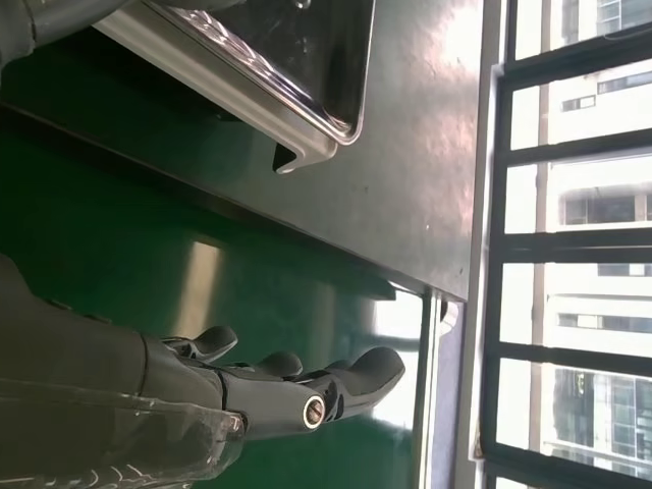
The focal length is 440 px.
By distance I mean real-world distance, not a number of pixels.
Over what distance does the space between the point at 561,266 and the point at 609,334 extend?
419mm

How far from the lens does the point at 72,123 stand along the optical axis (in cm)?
19.0

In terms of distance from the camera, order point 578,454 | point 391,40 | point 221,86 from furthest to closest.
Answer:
1. point 578,454
2. point 391,40
3. point 221,86

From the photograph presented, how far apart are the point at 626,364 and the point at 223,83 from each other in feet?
9.054

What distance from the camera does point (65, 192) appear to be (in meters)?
0.208

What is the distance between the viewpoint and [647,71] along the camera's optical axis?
2.553 metres

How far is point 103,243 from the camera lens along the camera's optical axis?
0.737ft

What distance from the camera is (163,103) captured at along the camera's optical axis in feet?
0.755

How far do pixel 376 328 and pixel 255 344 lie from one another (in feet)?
0.617

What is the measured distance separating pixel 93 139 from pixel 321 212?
0.184m

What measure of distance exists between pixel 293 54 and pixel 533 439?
9.131 ft

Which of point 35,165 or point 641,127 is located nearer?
point 35,165

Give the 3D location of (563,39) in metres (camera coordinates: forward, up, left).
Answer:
(2.816, 1.255, -1.443)

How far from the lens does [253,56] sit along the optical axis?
0.618 ft

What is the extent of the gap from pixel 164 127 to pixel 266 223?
0.101m

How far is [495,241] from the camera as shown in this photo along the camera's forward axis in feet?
9.161

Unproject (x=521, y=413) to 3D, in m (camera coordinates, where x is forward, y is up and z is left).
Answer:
(2.527, -0.941, -1.080)

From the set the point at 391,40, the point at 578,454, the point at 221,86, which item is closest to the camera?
the point at 221,86

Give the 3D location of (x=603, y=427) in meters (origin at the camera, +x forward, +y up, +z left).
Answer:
(2.348, -0.935, -1.410)

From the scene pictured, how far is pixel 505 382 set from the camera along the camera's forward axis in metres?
2.598

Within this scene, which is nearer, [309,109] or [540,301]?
[309,109]

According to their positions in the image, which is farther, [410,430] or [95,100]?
[410,430]

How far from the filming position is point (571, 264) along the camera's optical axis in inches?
100.99
